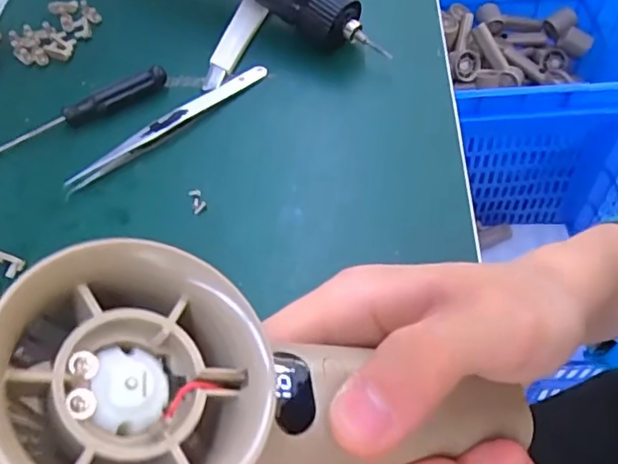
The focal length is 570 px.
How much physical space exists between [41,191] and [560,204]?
95.2 centimetres

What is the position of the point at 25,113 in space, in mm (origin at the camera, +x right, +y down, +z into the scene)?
(-165, -69, 336)

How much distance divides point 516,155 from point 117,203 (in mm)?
789

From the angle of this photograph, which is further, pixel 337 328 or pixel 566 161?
pixel 566 161

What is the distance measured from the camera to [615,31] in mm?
1031

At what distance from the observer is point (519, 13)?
1200mm

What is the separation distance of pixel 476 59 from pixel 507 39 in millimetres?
210

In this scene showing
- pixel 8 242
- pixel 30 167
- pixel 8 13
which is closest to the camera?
pixel 8 242

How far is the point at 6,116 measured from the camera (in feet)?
1.103

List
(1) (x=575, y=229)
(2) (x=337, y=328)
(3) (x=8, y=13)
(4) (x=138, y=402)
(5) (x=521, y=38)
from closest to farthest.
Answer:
(4) (x=138, y=402), (2) (x=337, y=328), (3) (x=8, y=13), (1) (x=575, y=229), (5) (x=521, y=38)

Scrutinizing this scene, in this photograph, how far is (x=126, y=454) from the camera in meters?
0.112

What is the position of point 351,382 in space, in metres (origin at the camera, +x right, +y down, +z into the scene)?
(0.011, 0.039, 0.148)

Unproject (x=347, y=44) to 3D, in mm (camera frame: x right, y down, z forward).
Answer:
(24, -116, 344)

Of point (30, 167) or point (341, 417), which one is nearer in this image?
point (341, 417)

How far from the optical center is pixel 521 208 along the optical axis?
1.047 metres

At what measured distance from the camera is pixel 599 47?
106.1 centimetres

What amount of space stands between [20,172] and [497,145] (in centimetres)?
76.9

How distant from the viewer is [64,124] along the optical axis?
0.319m

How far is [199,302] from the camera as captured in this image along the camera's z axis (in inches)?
5.44

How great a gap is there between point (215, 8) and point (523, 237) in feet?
2.741

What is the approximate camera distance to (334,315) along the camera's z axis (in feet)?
0.561

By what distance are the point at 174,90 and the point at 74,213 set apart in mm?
97

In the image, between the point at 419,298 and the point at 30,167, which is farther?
the point at 30,167
